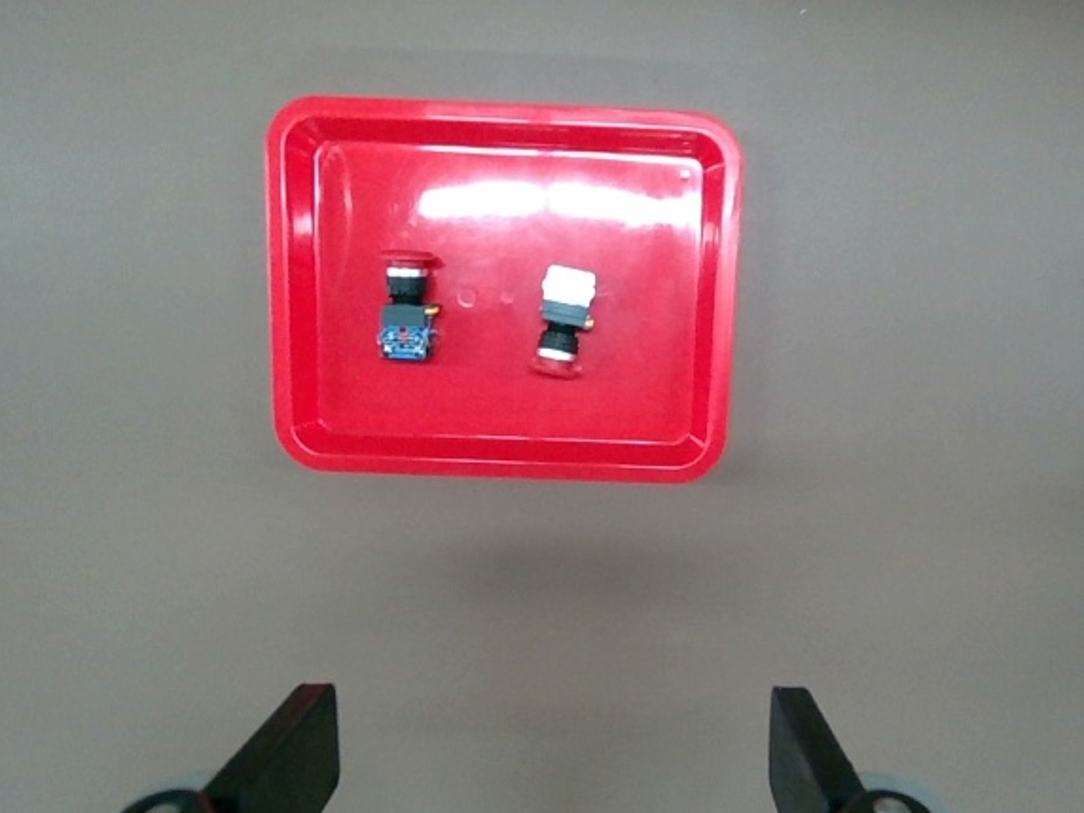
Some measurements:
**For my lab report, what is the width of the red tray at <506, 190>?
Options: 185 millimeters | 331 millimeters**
331 millimeters

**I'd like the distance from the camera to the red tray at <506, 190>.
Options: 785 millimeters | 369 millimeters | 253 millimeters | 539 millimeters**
539 millimeters

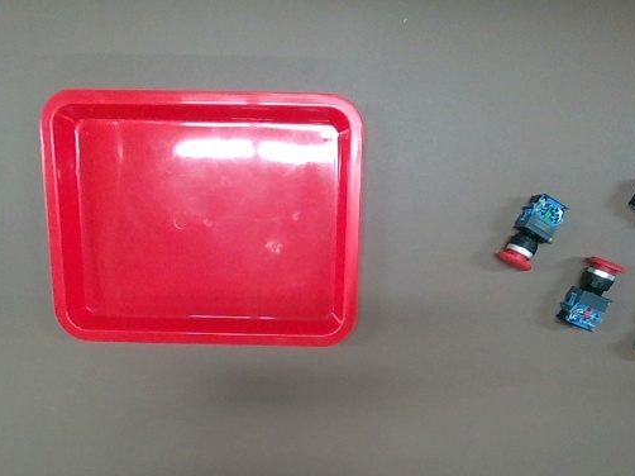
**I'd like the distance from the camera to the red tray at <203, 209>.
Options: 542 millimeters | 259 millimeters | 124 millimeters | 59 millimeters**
542 millimeters

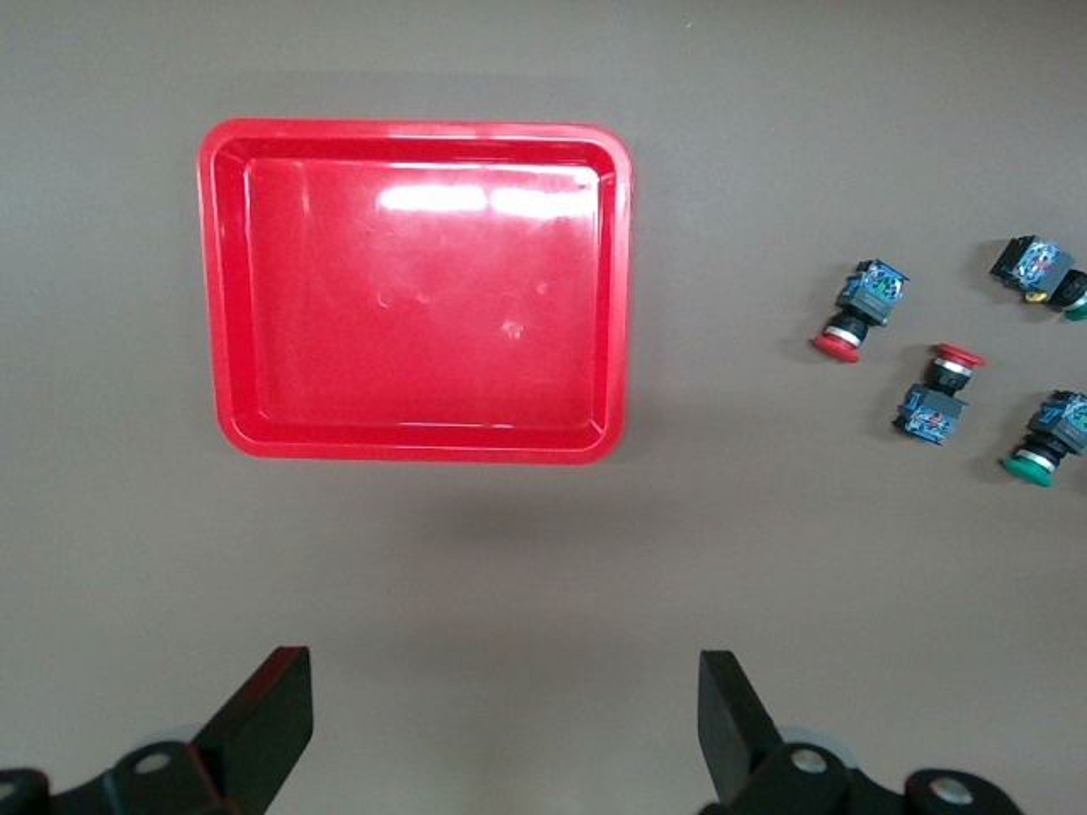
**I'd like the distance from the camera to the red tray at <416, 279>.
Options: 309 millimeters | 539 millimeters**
539 millimeters

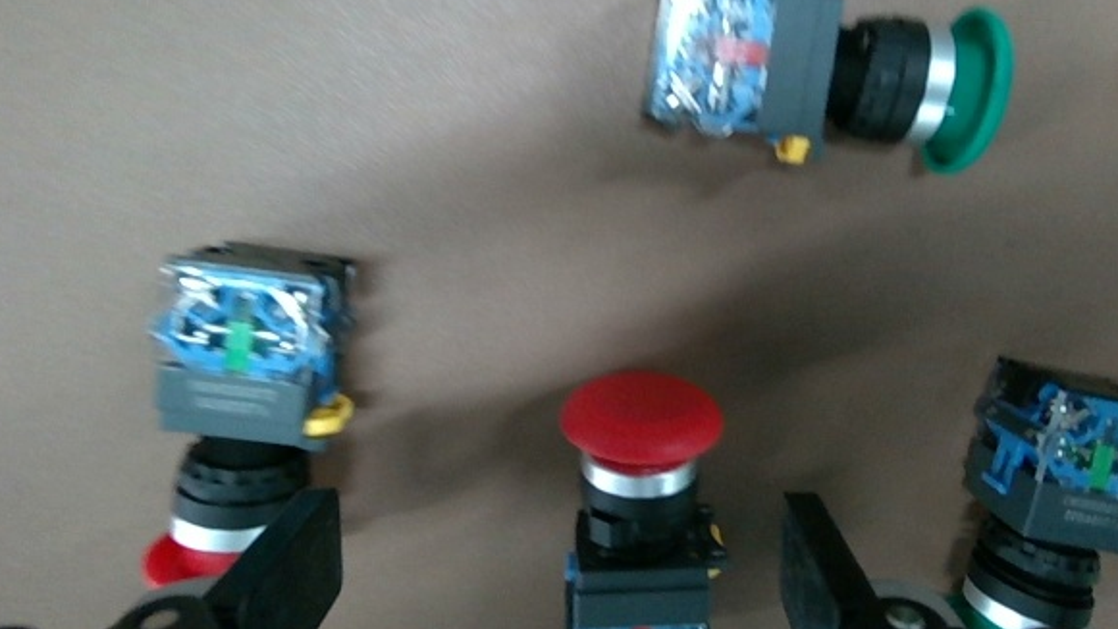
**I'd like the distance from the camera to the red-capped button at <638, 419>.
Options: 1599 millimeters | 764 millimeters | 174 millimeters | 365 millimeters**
174 millimeters

